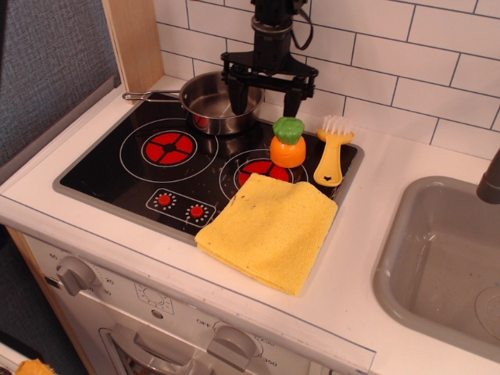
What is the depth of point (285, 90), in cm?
49.9
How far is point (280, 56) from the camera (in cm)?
46.9
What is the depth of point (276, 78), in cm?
50.1
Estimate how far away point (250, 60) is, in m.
0.491
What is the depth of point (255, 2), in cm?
43.8
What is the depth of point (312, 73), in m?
0.477
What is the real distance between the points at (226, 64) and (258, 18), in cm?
7.0
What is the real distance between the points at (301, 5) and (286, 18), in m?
0.020
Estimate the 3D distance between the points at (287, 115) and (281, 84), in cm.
3.4
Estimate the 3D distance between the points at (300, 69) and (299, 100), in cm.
3.1
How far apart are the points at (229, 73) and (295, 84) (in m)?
0.071
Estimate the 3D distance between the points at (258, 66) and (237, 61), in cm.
2.4
